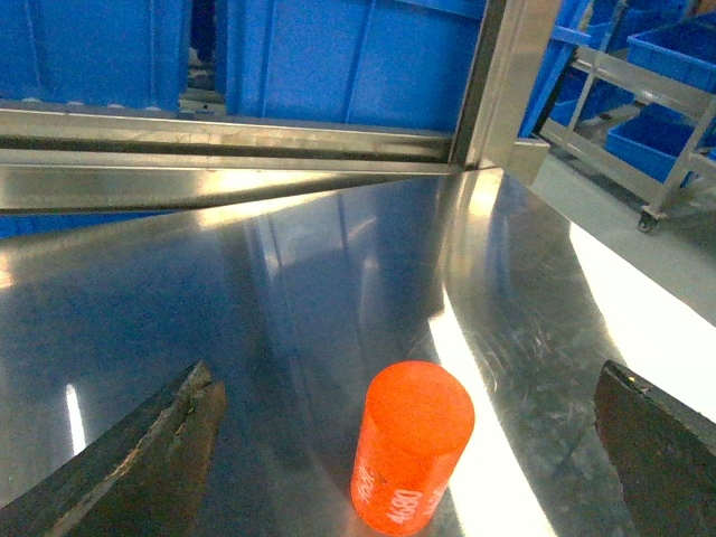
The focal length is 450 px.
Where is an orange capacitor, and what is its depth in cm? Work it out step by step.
Pixel: (418, 414)
Edge pixels: (360, 439), (459, 457)
Apparent span = √((459 - 360)² + (457 - 439)²) = 101 px
Actual span ≈ 4.3 cm
Depth = focal length · actual span / apparent span = 450 · 4.3 / 101 = 19.2 cm
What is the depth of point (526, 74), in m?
0.512
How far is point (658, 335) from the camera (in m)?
0.377
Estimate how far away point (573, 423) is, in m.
0.296
